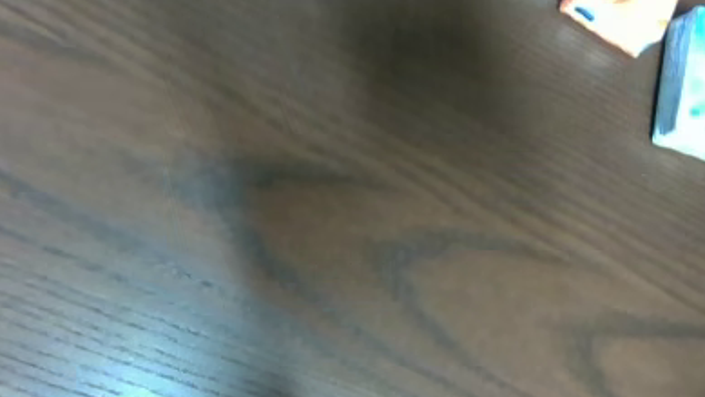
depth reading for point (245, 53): 28 cm.
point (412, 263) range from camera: 29 cm.
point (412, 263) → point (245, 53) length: 13 cm.
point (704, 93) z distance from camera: 30 cm.
